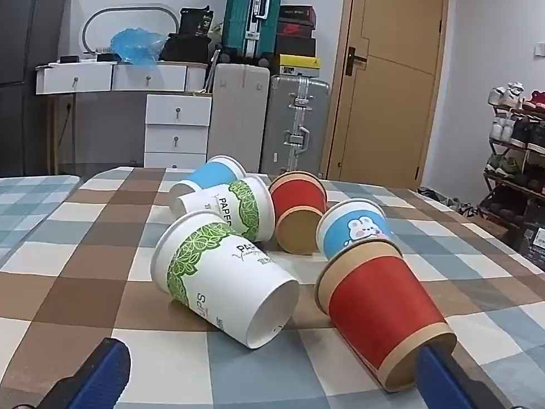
Input: Which vertical rule-of-thirds line is the red cup @ <368, 291> farther from: right or left?
Output: left
Input: Suppose I flip the picture like a mirror. Where does the green-patterned white cup @ <214, 271> land relative to the red cup @ <368, 291>: right or left?
Output: right
